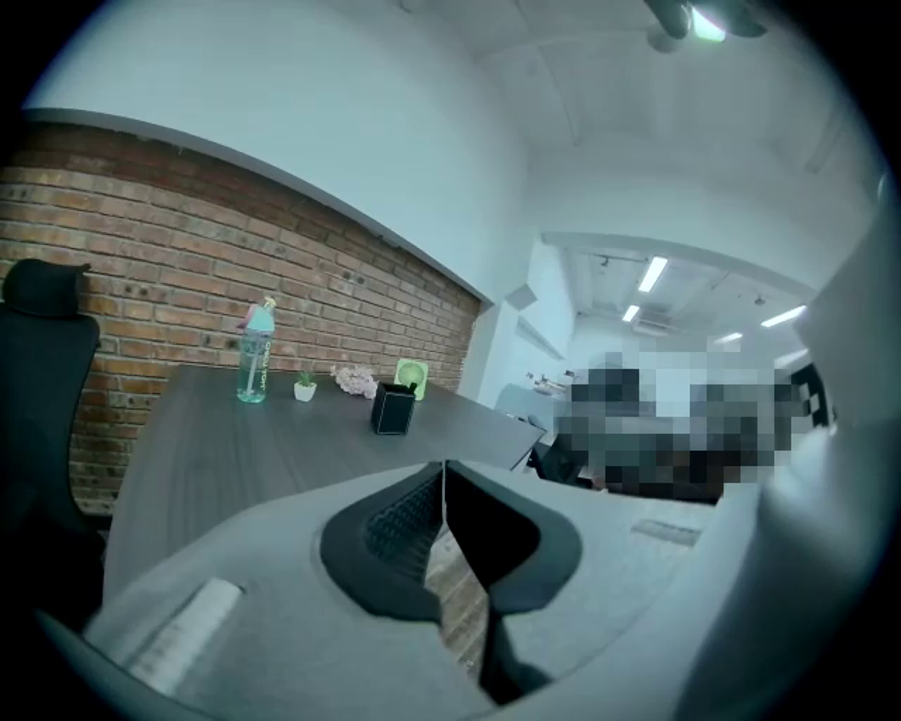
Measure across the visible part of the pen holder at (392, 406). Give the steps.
Real size: about 10.0 cm
Opposite edges: (374, 406), (411, 413)
Size in pixels = sqrt((411 - 374)^2 + (413 - 406)^2) = 38 px
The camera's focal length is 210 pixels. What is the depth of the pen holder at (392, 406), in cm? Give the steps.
Distance from the camera = focal length * real size / size in pixels = 210 * 10.0 / 38 = 55.3 cm
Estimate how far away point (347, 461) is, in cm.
38.1
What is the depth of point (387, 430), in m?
0.537
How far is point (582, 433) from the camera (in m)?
0.126
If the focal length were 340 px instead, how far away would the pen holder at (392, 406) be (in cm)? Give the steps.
Distance from the camera = focal length * real size / size in pixels = 340 * 10.0 / 38 = 89.5 cm
